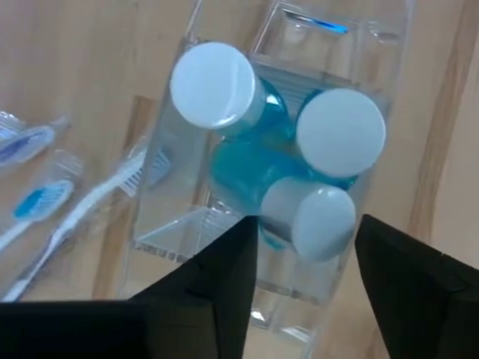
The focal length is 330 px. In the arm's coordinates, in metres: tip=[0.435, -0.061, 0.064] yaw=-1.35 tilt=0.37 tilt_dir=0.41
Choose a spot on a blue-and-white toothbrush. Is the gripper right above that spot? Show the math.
Blue-and-white toothbrush: at (20, 149)
Where the gripper would land: (313, 231)
Gap right in the picture ≈ -0.158 m
Gap up in the picture ≈ 0.032 m
Picture right, in the arm's axes = (cos(yaw), sin(yaw)) = (cos(-1.35), sin(-1.35)) = (0.219, -0.976)
Picture up, in the arm's axes = (-sin(yaw), cos(yaw)) = (0.976, 0.219)
Move = gap right · picture right + gap up · picture up = -0.158 · (0.219, -0.976) + 0.032 · (0.976, 0.219) = (-0.003, 0.161) m
Goal = tip + move = (0.435, -0.061) + (-0.003, 0.161) = (0.432, 0.100) m
Distance to move = √((-0.003)² + 0.161²) = 0.161 m
Lined up (within 0.02 m)? 0.161 ≥ 0.02, so no
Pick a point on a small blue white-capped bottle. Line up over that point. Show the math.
Small blue white-capped bottle: at (227, 100)
Where the gripper would land: (313, 231)
Gap right in the picture ≈ -0.024 m
Gap up in the picture ≈ 0.039 m
Picture right, in the arm's axes = (cos(yaw), sin(yaw)) = (cos(-1.35), sin(-1.35)) = (0.219, -0.976)
Picture up, in the arm's axes = (-sin(yaw), cos(yaw)) = (0.976, 0.219)
Move = gap right · picture right + gap up · picture up = -0.024 · (0.219, -0.976) + 0.039 · (0.976, 0.219) = (0.033, 0.032) m
Goal = tip + move = (0.435, -0.061) + (0.033, 0.032) = (0.468, -0.029) m
Distance to move = √(0.033² + 0.032²) = 0.046 m
Lined up already (within 0.02 m)? 0.046 ≥ 0.02, so no
